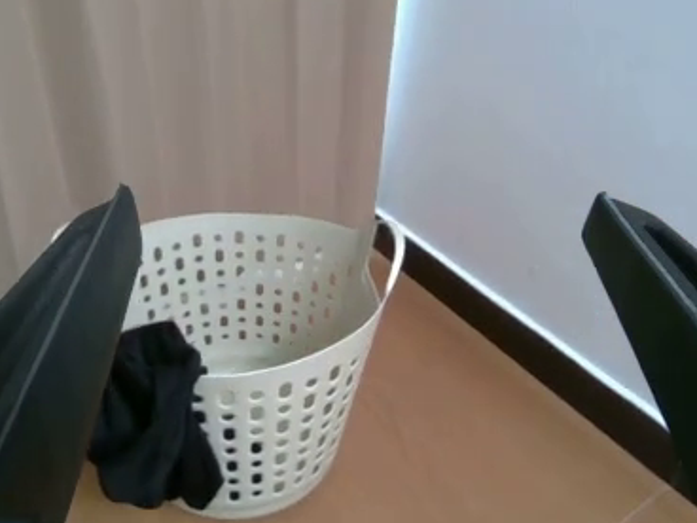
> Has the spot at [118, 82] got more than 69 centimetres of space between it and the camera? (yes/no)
Yes
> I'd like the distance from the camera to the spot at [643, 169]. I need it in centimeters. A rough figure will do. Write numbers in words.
Eighty-eight centimetres
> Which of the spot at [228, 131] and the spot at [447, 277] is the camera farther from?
The spot at [447, 277]
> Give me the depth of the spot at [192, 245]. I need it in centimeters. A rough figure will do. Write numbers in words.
Ninety-eight centimetres
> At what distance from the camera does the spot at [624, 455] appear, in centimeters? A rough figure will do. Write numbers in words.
One hundred one centimetres
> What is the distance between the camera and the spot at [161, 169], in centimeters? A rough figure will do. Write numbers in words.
One hundred eight centimetres
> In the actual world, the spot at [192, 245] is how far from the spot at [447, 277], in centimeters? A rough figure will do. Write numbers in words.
Fifty-six centimetres
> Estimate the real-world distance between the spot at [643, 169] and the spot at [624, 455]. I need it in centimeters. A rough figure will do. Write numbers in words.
Forty-six centimetres
